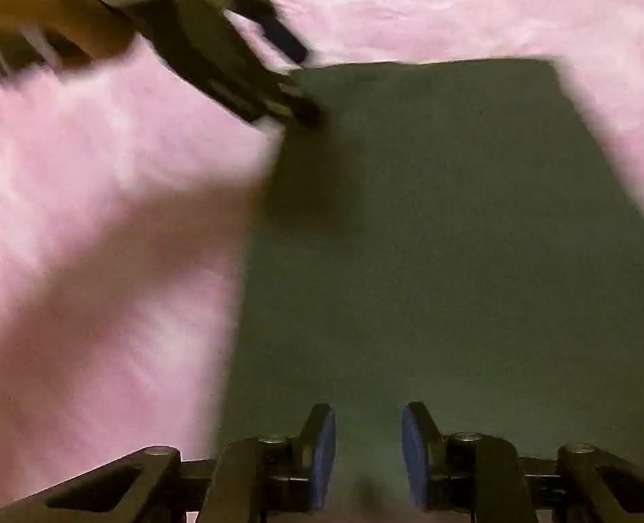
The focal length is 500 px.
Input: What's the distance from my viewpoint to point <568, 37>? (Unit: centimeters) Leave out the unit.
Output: 40.6
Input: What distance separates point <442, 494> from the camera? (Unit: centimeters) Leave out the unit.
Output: 9.0
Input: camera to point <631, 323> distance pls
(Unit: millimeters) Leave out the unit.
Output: 243
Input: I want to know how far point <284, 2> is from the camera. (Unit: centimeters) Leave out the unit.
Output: 48.8
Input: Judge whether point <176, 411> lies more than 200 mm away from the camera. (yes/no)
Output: Yes.
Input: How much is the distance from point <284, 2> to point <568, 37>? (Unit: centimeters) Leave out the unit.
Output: 28.3
